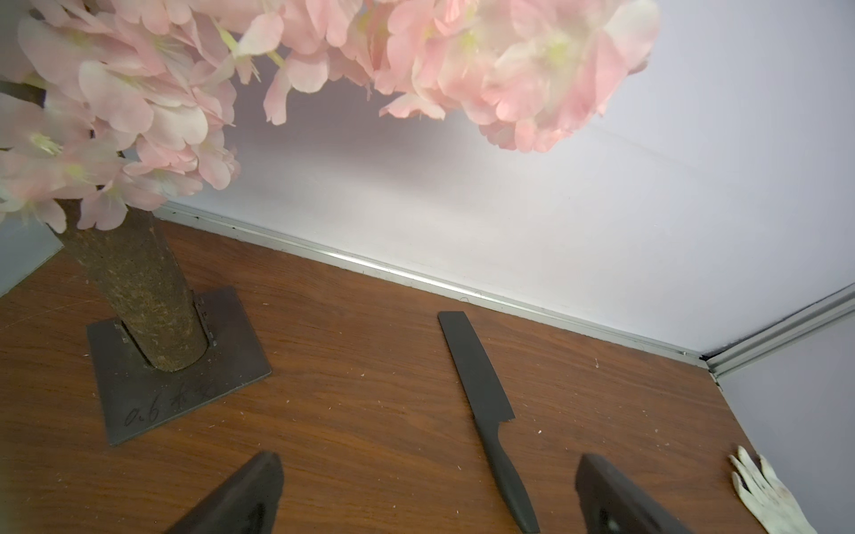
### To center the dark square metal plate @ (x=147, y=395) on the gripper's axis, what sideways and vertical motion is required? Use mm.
left 284 / down 144

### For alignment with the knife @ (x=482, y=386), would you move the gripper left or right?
right

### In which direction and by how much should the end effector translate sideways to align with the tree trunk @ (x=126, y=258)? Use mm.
left 213

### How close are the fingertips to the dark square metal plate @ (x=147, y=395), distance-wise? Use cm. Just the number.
35.6

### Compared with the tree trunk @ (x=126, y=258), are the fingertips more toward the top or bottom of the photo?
bottom

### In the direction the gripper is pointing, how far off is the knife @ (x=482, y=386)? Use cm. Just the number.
25.3

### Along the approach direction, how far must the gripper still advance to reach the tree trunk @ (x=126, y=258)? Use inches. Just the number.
5.2

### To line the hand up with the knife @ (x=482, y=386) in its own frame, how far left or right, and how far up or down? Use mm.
right 78 / down 227

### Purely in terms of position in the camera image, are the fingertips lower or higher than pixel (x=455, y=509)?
higher

